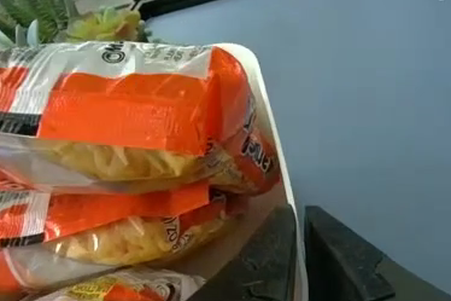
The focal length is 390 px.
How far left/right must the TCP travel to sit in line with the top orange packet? Left: 4.8cm.
